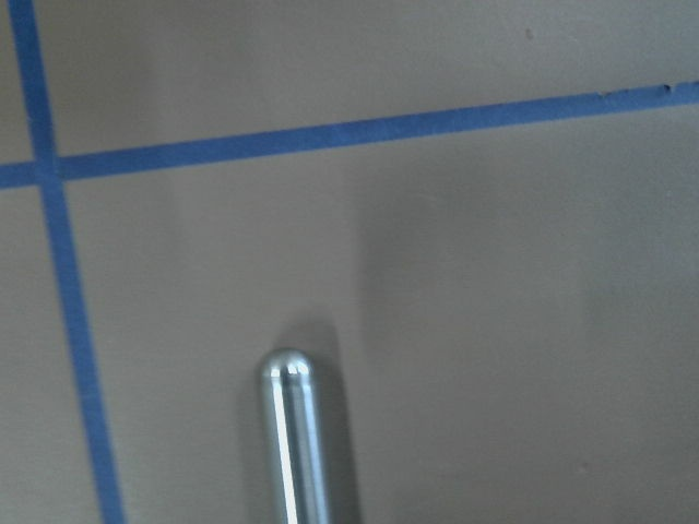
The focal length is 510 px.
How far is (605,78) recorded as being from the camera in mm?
220

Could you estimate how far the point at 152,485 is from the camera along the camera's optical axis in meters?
0.21

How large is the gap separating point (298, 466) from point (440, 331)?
81 millimetres

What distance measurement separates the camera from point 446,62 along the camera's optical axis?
8.47 inches

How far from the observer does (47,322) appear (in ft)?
0.68

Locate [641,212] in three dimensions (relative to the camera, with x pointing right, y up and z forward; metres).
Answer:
(0.128, 0.023, 0.224)

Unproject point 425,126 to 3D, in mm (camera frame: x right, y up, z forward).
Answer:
(32, 59, 216)

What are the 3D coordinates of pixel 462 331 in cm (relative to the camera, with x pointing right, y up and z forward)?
(4.9, -2.9, 22.0)

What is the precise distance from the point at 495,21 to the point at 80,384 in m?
0.23

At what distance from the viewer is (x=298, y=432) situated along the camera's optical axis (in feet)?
0.67

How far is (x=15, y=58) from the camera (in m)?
0.20

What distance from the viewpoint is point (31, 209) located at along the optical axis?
20.5cm

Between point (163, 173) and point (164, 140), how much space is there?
13 millimetres

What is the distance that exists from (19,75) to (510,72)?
0.20 m

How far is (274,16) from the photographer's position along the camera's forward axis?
8.24 inches

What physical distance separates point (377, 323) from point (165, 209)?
0.10m

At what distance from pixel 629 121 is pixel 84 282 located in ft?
0.79

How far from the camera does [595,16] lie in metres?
0.22
